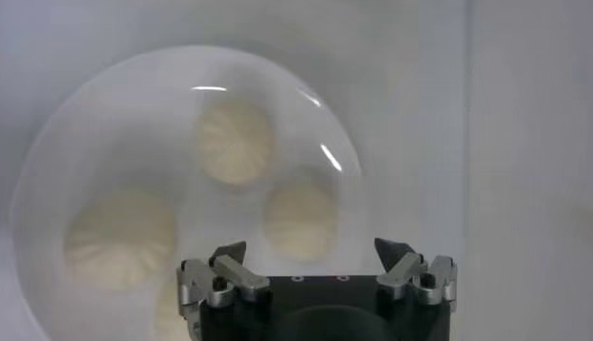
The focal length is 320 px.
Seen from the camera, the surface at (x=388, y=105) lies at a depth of 40.7 centimetres.
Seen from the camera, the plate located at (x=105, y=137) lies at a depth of 27.0 centimetres.
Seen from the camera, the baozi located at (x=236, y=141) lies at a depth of 31.7 centimetres.
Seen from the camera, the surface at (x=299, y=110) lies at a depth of 33.4 centimetres.
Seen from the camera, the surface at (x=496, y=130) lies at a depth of 43.0 centimetres.
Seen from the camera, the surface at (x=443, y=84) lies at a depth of 44.8 centimetres.
